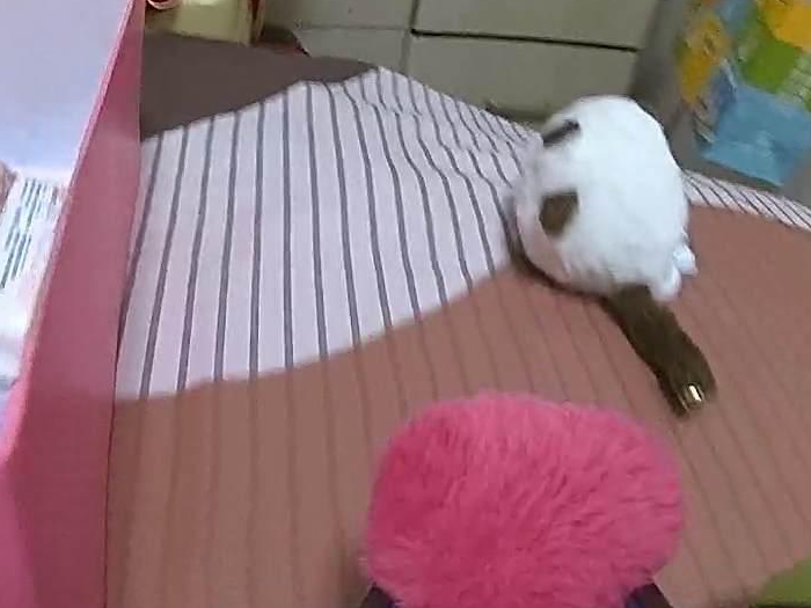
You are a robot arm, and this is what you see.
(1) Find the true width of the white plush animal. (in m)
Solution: Roughly 0.072 metres.
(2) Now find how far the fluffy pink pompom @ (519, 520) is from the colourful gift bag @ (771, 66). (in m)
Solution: Roughly 0.736 metres.
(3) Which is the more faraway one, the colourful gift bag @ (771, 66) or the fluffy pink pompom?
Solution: The colourful gift bag.
